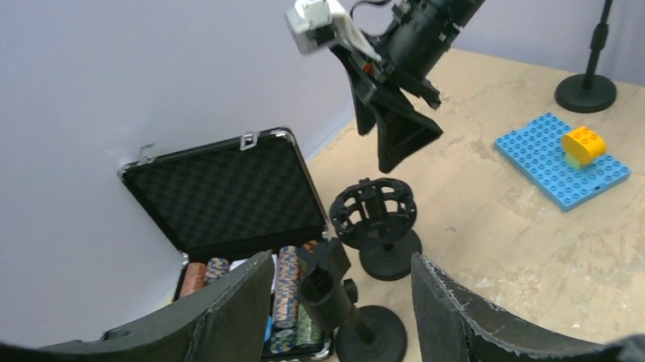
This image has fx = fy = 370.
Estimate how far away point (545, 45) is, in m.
0.816
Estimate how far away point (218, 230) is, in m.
0.678
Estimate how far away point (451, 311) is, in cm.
8.7
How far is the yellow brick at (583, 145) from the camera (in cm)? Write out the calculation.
Actual size ≈ 5.7 cm
Edge pixels: (573, 130), (592, 159)
Size in pixels = √((592 - 573)² + (159 - 130)²) = 35 px
Depth = focal length · actual size / size in pixels = 370 · 5.7 / 35 = 60.3 cm
